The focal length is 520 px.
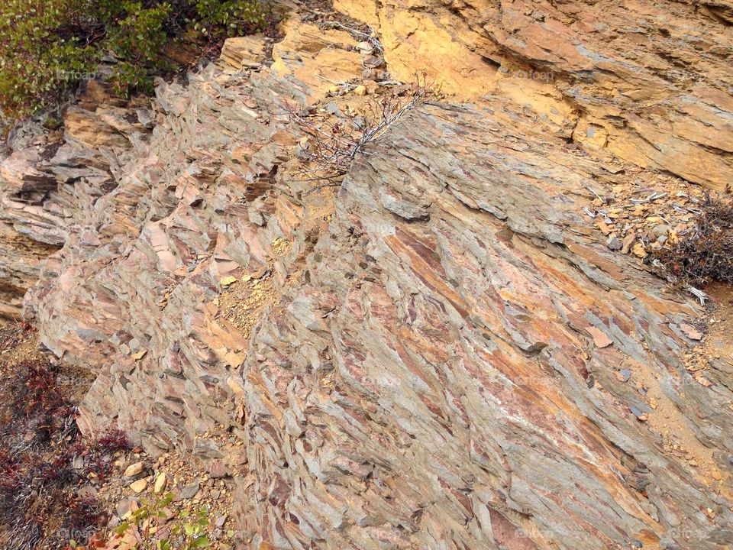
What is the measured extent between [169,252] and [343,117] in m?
3.90

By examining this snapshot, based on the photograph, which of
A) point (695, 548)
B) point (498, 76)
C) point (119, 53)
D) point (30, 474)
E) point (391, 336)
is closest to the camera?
point (695, 548)

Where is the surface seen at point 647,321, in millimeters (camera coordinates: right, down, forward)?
(2500, 412, 4621)

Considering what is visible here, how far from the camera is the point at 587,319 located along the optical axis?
4805 millimetres

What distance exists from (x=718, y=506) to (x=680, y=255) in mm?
2062

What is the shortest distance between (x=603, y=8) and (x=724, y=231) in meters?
2.81

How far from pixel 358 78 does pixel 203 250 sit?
389 cm

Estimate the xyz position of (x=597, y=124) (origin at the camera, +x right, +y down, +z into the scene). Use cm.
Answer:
(265, -172, 595)

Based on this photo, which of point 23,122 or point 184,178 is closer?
point 184,178

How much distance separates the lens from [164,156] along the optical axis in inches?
407

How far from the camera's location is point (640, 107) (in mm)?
5578

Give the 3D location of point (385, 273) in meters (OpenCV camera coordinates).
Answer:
(0.23, -0.02, 6.02)

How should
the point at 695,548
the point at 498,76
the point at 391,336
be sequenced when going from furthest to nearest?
1. the point at 498,76
2. the point at 391,336
3. the point at 695,548

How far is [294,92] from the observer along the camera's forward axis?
27.8 ft

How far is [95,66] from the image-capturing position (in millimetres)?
10820

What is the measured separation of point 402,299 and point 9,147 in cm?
1129

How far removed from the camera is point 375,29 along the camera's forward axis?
29.6 ft

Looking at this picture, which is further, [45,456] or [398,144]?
[45,456]

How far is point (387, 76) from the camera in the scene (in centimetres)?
830

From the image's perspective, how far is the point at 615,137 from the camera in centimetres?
582

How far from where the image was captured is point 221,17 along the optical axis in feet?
33.7

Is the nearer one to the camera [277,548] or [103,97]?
[277,548]

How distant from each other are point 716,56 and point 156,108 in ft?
33.6
